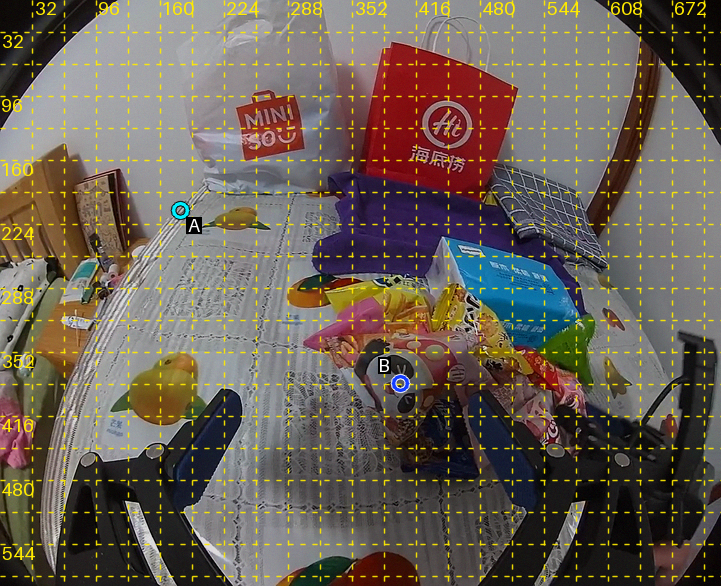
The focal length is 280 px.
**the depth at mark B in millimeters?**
Maybe 135 millimetres.

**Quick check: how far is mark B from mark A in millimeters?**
roughly 393 millimetres

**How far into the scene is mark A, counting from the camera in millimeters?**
About 332 millimetres.

